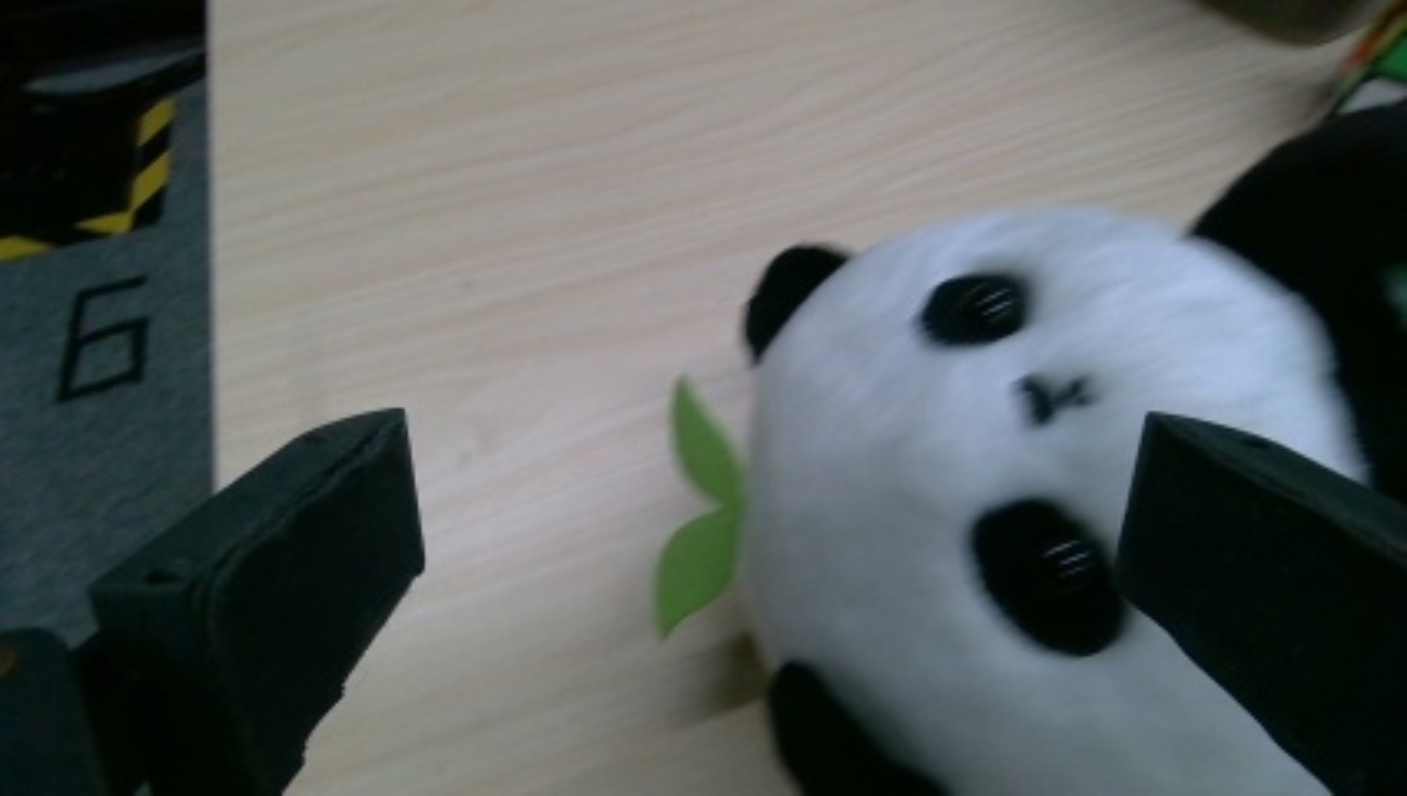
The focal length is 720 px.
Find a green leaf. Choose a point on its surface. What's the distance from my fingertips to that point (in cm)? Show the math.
Where the fingertips would meet: at (767, 411), depth ≈ 11.2 cm
Green leaf: at (691, 575), depth ≈ 21.0 cm
Ahead = object depth - fingertip depth = 21.0 - 11.2 = 9.8 cm
Right of the fingertips ≈ -1.3 cm
Down from the fingertips ≈ 5.0 cm
Total distance = √(ahead² + right² + down²) = √(9.8² + (-1.3)² + 5.0²) = 11.1 cm
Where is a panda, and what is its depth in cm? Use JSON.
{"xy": [881, 558], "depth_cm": 11.9}
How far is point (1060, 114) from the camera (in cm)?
32.2
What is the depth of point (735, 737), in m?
0.188
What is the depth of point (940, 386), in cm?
11.9
